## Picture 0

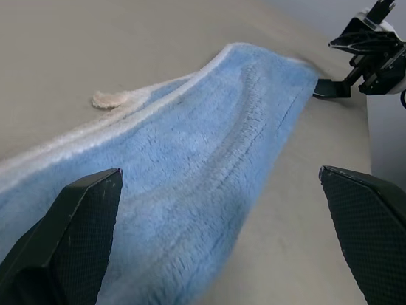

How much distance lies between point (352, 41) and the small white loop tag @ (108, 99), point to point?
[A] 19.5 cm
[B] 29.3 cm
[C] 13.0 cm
B
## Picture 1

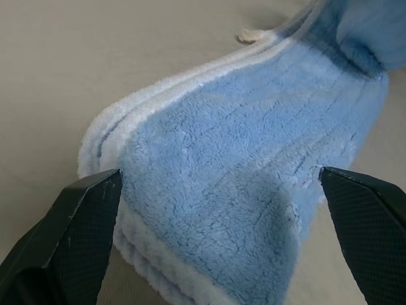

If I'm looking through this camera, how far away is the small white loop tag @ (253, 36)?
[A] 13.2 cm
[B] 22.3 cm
B
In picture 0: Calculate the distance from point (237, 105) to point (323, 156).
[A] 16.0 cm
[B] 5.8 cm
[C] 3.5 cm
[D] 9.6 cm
D
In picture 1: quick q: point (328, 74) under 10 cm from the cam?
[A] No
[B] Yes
A
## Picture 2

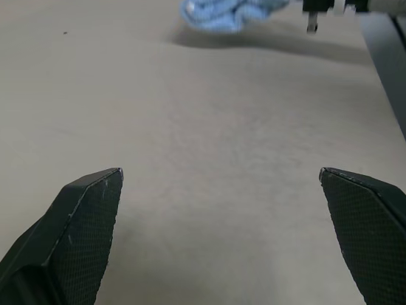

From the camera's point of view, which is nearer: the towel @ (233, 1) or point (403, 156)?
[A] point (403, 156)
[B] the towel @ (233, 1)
A
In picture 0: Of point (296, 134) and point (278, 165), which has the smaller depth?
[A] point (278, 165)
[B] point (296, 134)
A
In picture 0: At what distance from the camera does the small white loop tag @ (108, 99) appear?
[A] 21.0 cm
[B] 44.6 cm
A
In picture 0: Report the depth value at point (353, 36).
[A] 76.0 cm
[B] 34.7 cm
B
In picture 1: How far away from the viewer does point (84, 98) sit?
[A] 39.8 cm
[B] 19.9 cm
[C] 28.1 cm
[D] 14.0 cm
D
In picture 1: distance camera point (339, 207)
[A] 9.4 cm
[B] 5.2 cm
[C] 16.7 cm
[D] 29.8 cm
A
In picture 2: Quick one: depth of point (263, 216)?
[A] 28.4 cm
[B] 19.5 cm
B
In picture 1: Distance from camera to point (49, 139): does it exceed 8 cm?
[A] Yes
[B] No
A
